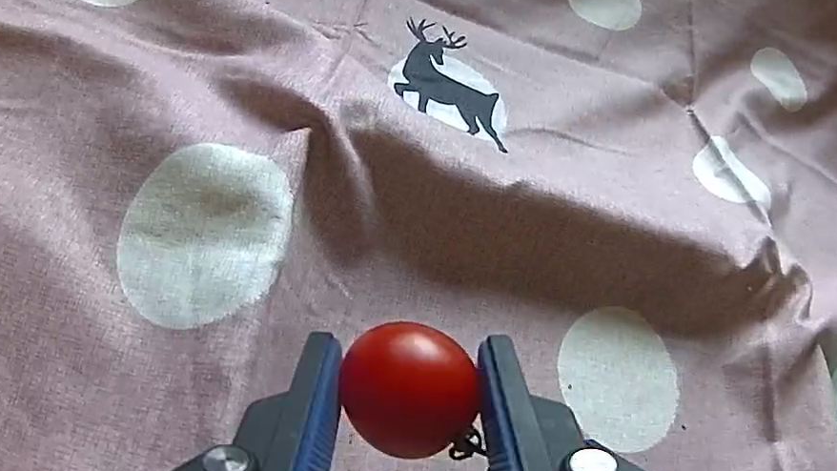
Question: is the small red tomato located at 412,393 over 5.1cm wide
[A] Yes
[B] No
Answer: [B]

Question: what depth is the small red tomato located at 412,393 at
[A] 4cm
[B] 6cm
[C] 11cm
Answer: [C]

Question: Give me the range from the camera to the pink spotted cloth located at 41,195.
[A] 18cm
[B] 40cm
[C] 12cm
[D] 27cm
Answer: [A]

